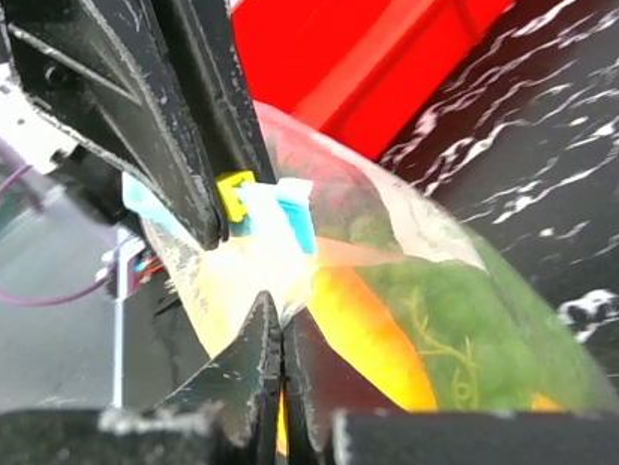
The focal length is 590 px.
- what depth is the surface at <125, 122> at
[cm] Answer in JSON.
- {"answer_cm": 14.8}
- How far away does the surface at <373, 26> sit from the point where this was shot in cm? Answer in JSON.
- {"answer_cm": 65.0}
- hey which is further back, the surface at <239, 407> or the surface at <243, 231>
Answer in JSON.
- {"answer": "surface at <243, 231>"}
